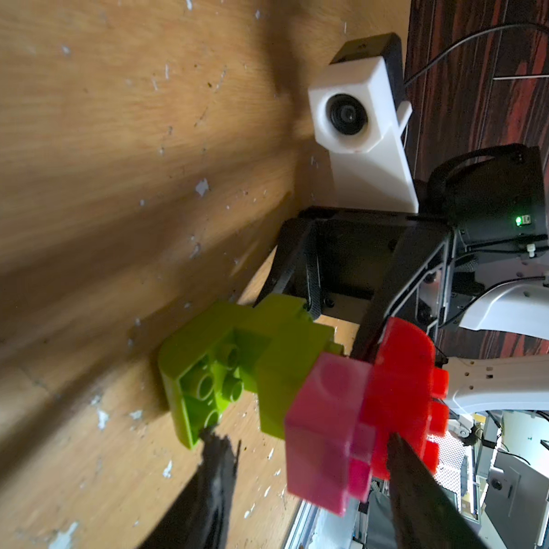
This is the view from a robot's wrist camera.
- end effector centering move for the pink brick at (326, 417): 0.2 inches right, then 0.5 inches up
